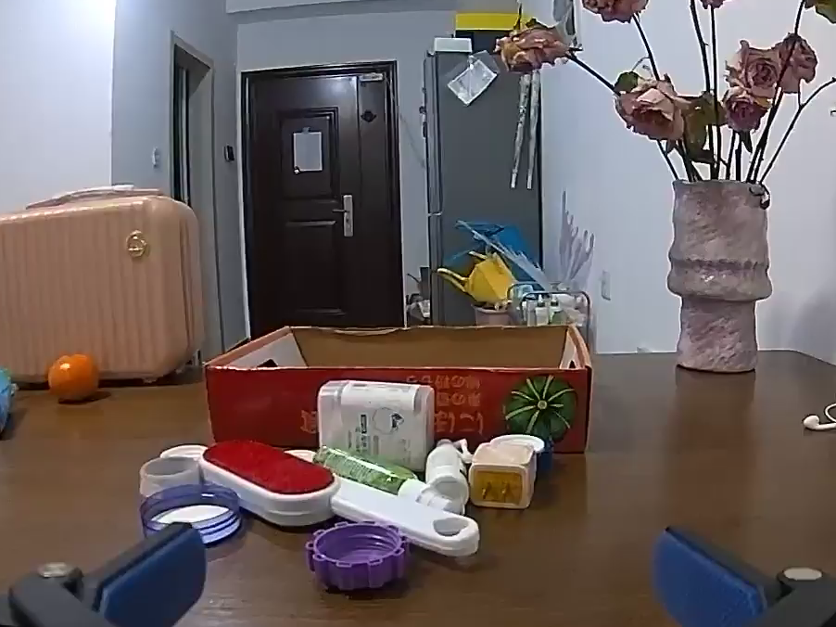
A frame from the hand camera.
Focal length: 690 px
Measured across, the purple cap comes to 2.1 in.
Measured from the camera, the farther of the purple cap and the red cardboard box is the red cardboard box.
